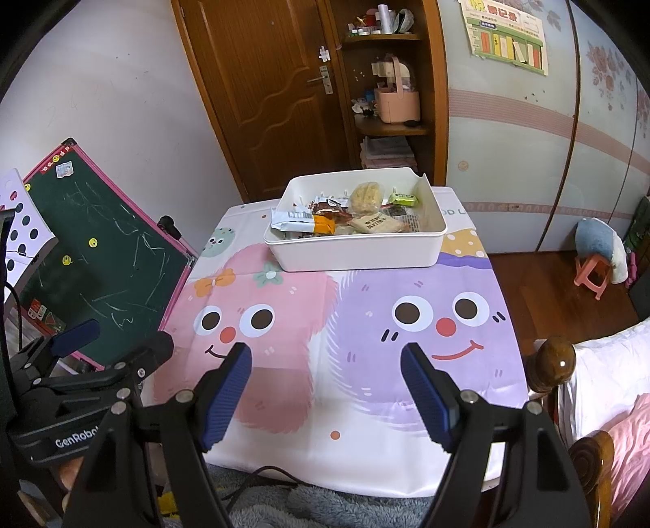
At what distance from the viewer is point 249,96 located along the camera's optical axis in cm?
118.2

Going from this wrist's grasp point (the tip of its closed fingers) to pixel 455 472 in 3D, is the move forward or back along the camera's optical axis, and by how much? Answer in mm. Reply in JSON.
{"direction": "back", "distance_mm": 84}

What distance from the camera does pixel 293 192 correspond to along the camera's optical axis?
1.875ft

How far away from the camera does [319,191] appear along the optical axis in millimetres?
597

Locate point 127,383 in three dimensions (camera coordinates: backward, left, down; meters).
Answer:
(-0.080, 0.092, 0.048)

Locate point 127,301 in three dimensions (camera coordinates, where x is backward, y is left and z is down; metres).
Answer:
(-0.546, 0.571, 0.064)

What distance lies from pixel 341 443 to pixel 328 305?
0.22 meters

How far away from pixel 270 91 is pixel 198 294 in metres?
1.35

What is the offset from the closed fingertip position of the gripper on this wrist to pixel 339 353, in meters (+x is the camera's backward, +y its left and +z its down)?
(-0.224, -0.020, 0.072)

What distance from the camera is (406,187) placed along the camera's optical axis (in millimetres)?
548

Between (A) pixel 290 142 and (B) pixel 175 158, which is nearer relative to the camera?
(B) pixel 175 158

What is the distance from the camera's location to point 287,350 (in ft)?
1.22

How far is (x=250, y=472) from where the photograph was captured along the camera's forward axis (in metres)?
0.25

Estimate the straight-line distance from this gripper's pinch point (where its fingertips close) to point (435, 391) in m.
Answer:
0.06

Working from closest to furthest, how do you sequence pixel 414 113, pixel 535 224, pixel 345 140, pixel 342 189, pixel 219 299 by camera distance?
pixel 219 299 → pixel 342 189 → pixel 414 113 → pixel 535 224 → pixel 345 140

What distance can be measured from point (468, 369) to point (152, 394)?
539 millimetres

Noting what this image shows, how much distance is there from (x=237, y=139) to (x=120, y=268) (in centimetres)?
126.6

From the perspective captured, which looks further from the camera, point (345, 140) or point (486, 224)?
point (345, 140)

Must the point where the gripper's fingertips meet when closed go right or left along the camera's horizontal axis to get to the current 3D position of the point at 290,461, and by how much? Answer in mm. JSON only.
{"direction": "left", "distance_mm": 46}

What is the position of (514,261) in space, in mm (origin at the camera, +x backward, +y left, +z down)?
(-1156, -1120, -106)

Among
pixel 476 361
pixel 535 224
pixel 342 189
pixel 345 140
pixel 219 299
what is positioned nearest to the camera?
pixel 476 361

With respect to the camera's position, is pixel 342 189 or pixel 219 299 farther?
pixel 342 189

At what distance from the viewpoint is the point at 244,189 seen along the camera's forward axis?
5.667 feet

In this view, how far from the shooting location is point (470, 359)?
301 mm

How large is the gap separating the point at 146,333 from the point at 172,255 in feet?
0.93

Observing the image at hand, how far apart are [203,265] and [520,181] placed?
1334mm

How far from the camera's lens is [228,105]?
1.22 meters
